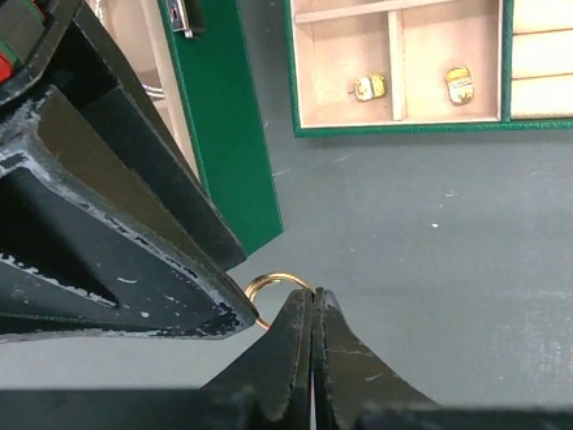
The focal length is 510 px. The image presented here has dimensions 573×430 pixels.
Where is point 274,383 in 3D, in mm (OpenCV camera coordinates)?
(-2, 27, 79)

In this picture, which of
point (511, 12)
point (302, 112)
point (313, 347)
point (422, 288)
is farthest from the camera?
point (422, 288)

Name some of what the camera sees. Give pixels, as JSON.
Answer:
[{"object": "pinched ring", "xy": [275, 283]}]

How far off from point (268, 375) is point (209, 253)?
8.2cm

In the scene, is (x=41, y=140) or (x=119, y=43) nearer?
(x=41, y=140)

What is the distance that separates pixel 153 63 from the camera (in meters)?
0.268

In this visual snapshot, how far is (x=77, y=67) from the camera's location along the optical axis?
125 millimetres

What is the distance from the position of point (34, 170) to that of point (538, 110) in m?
0.172

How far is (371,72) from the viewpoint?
224mm

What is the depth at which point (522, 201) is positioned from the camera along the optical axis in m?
0.215

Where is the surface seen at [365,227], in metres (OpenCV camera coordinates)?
(0.039, 0.006, 0.250)

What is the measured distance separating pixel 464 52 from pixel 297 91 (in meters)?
0.070

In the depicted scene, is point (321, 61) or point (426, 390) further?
point (426, 390)

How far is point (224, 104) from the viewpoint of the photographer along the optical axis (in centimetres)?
22.9

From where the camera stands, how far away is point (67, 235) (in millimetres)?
108

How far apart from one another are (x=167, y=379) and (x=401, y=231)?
0.195 m

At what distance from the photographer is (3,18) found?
0.086 m

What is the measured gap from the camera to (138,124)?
13.3 cm
